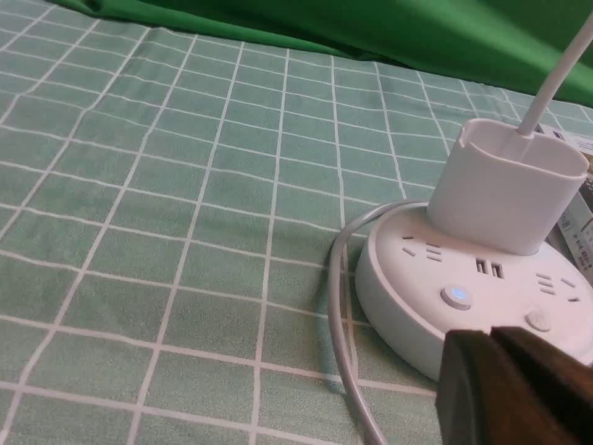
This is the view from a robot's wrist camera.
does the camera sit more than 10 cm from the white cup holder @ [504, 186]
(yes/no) yes
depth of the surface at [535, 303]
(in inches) The camera sees the surface at [535, 303] at a depth of 11.9 in.
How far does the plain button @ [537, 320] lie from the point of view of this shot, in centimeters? In camera coordinates, the plain button @ [537, 320] has a depth of 28.9 cm.
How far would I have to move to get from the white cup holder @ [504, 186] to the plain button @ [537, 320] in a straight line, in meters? The plain button @ [537, 320] lies at a distance from the white cup holder @ [504, 186] of about 0.073 m.
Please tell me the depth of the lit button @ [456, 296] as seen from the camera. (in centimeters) Along the camera's viewing axis, the lit button @ [456, 296] is 28.8 cm out.
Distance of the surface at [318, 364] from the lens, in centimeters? From the viewpoint of this photo, the surface at [318, 364] is 27.8 cm away.
